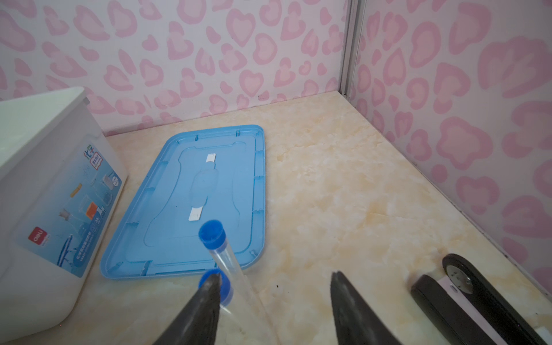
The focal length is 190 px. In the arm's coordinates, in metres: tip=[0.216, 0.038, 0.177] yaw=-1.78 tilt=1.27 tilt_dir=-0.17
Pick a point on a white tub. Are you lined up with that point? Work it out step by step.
White tub: at (45, 143)
Spot straight below the gripper: (291, 340)
Gap right in the image ≈ -0.294 m
Gap up in the image ≈ 0.174 m
Image right, in the arm's axes = (cos(yaw), sin(yaw)) = (cos(-1.78), sin(-1.78)) = (-0.208, -0.978)
Image up, in the arm's axes = (-sin(yaw), cos(yaw)) = (0.978, -0.208)
Move = gap right × image right + gap up × image up = -0.294 × (-0.208, -0.978) + 0.174 × (0.978, -0.208) = (0.231, 0.251) m
Goal = tip + move = (0.216, 0.038) + (0.231, 0.251) = (0.447, 0.289) m
Distance to move = √(0.231² + 0.251²) = 0.341 m
Lined up (within 0.02 m)? 0.341 ≥ 0.02, so no
